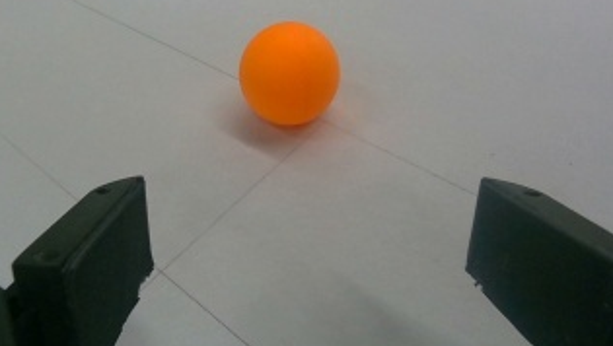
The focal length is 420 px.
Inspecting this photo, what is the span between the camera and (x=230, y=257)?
0.450 ft

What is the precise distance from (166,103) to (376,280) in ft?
0.40

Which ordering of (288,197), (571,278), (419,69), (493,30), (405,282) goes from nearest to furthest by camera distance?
1. (571,278)
2. (405,282)
3. (288,197)
4. (419,69)
5. (493,30)

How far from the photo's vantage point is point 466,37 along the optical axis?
0.23m

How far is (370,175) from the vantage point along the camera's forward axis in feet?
0.54

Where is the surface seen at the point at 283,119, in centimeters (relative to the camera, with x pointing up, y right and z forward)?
(2.1, -0.9, 16.5)

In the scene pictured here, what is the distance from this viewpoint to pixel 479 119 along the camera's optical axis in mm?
188

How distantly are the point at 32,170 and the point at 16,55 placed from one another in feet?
0.31

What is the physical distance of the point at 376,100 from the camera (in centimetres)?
19.5

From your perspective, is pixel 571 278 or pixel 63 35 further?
pixel 63 35

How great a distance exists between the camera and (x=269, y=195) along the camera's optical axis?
0.15 meters

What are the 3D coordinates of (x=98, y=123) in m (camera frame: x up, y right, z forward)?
(0.022, -0.092, 0.179)

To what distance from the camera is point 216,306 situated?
4.94 inches

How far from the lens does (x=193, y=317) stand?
123mm

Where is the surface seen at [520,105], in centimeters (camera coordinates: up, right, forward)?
(3.0, 9.4, 19.5)

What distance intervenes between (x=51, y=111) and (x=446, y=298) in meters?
0.18

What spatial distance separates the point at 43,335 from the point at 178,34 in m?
0.20

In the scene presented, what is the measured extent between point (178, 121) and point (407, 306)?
119 millimetres

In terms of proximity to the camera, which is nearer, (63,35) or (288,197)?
(288,197)

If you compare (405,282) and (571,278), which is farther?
(405,282)

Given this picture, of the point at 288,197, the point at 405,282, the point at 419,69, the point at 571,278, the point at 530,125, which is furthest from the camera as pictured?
the point at 419,69

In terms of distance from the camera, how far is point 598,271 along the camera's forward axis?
6.7 cm

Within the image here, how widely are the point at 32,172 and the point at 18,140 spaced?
22mm
